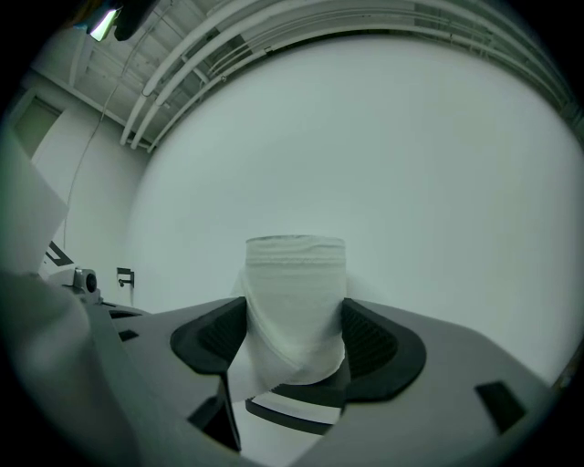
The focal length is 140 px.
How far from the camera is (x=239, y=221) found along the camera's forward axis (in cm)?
22.6

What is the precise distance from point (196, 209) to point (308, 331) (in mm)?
316

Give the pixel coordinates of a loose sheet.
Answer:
(265, 351)

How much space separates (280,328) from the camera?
3.09 inches

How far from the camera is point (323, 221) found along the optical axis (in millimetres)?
181

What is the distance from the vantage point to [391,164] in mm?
161

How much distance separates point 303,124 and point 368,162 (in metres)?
0.134

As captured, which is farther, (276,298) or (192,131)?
(192,131)

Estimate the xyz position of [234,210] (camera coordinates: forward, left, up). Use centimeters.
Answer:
(23.2, 10.3, 3.8)

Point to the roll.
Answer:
(295, 290)

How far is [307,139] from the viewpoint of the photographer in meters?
0.204

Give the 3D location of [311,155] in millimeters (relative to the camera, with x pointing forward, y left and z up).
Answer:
(198, -29, 120)

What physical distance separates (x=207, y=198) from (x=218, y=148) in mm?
126

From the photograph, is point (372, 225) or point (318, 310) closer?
point (318, 310)

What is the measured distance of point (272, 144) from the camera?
22.4 centimetres

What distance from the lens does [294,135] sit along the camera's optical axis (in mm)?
212

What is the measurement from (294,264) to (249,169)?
0.219 metres

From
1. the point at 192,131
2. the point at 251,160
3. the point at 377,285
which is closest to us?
the point at 377,285

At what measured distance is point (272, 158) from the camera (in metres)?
0.220
